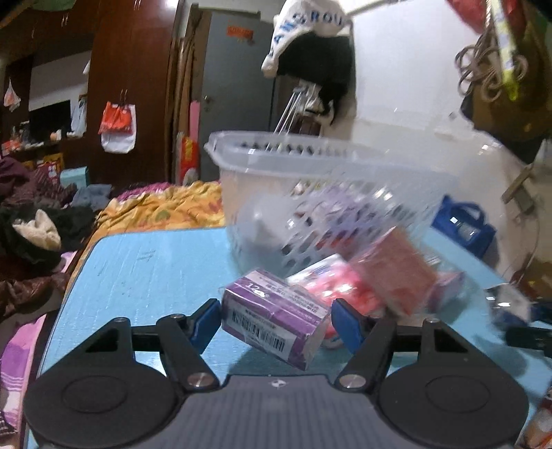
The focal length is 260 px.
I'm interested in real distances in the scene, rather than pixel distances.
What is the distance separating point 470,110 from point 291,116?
5.035 feet

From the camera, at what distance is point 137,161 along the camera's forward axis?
202.8 centimetres

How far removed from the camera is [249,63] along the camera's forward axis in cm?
217.1

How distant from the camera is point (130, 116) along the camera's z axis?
1.769m

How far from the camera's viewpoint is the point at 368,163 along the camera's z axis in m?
0.190

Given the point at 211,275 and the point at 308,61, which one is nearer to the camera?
the point at 211,275

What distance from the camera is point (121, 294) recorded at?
0.212 metres

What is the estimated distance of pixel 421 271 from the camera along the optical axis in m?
0.169

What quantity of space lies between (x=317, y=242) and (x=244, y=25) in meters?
2.841

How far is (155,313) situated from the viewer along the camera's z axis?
20.0 centimetres

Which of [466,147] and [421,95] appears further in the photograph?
[421,95]

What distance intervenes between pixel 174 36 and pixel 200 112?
2.864ft

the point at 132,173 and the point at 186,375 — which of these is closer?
the point at 186,375

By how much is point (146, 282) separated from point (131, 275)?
0.024m

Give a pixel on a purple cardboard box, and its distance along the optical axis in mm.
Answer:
[274,323], 121 mm

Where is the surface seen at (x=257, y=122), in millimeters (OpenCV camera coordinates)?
(-193, -1325, 2542)

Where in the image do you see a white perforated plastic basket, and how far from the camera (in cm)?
(311,193), 19.8 cm

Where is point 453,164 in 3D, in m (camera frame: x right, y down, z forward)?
(0.626, -0.283, 0.713)

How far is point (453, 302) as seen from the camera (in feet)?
0.811
